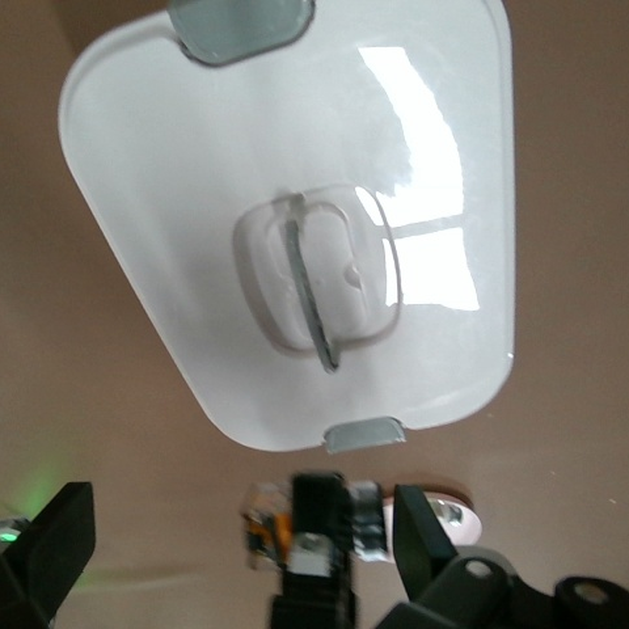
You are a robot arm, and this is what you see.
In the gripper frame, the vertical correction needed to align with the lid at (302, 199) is twelve centimetres up.
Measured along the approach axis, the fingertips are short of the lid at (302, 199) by fourteen centimetres.
